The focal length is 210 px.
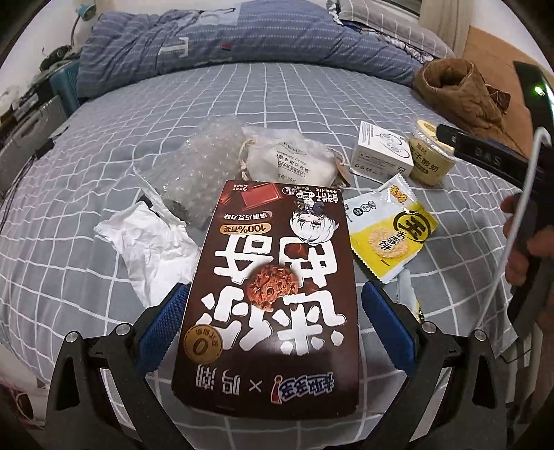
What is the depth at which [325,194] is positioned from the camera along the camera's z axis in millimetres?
150

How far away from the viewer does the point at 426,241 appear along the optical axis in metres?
0.175

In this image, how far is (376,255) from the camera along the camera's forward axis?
0.159 metres

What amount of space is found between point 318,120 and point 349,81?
385 millimetres

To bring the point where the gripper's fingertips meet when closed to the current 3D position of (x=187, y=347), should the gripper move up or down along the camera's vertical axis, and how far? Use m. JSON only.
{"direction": "down", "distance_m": 0.023}

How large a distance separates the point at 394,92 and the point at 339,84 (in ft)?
0.733

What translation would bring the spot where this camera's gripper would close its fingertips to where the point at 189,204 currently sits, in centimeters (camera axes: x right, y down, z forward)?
(-7.0, -5.4, 3.4)

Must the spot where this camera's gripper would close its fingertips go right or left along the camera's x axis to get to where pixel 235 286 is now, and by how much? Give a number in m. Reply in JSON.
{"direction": "left", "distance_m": 0.020}

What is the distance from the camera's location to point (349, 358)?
82 mm

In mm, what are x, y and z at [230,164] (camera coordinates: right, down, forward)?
(-43, -61, 197)

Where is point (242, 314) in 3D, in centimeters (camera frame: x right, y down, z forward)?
(-1.6, 4.2, 9.6)

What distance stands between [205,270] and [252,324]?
1.56 inches

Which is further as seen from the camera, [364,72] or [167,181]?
[364,72]

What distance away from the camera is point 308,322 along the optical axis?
94 mm

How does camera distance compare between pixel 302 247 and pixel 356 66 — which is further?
pixel 356 66

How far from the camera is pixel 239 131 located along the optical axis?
209 mm

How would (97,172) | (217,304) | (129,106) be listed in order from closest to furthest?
(217,304) → (97,172) → (129,106)

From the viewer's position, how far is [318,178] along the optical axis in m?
0.186

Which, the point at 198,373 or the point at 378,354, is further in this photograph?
the point at 378,354

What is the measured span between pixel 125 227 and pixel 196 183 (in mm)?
71

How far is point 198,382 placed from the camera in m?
0.074

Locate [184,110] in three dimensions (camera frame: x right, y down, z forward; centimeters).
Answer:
(-17.2, -22.1, 33.4)

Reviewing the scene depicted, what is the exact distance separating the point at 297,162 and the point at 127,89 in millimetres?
802

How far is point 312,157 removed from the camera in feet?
0.647

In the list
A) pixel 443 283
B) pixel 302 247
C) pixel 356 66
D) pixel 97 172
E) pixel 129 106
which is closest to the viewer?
pixel 302 247

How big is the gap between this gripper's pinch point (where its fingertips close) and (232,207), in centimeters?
5.6
